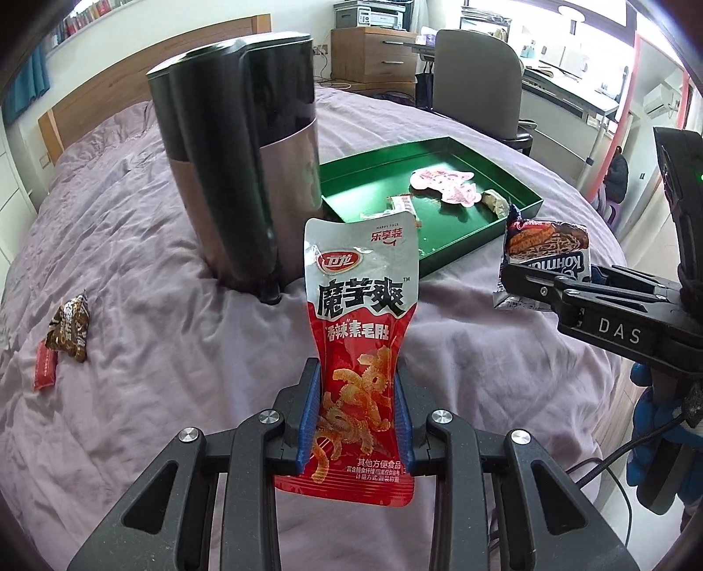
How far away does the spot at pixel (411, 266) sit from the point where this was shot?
12.6 cm.
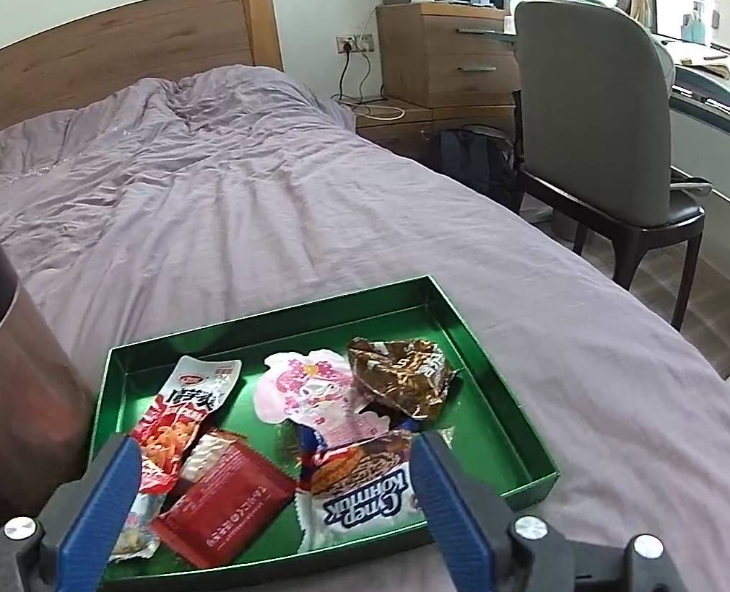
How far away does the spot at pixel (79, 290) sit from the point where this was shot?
44.4 cm.
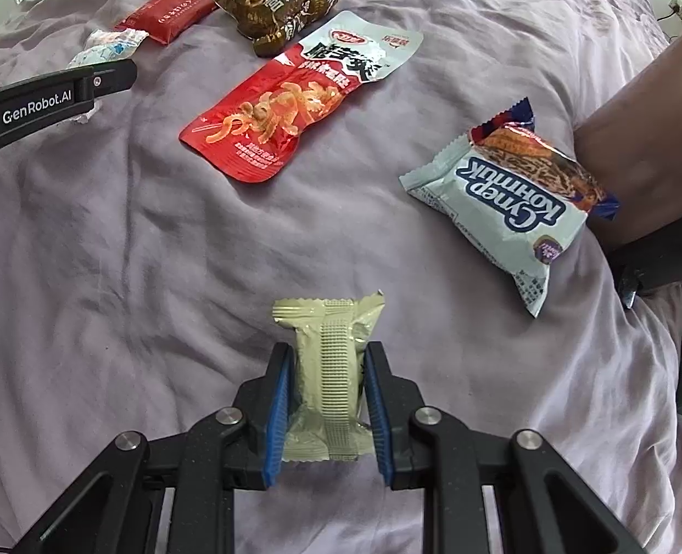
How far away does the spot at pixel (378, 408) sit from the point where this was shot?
8.1 cm.
